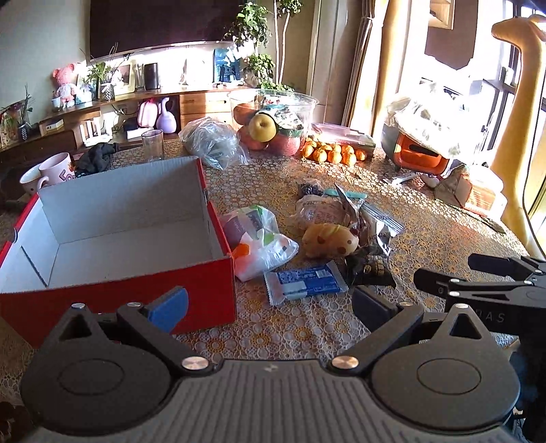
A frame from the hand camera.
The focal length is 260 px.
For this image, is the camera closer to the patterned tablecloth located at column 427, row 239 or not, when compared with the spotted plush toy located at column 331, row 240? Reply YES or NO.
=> NO
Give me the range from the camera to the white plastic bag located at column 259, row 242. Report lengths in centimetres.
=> 30.7
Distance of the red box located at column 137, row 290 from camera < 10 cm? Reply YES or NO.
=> NO
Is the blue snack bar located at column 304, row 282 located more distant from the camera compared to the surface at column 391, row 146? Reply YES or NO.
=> NO
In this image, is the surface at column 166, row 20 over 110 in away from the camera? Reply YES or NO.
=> NO
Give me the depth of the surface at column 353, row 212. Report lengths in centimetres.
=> 36.3
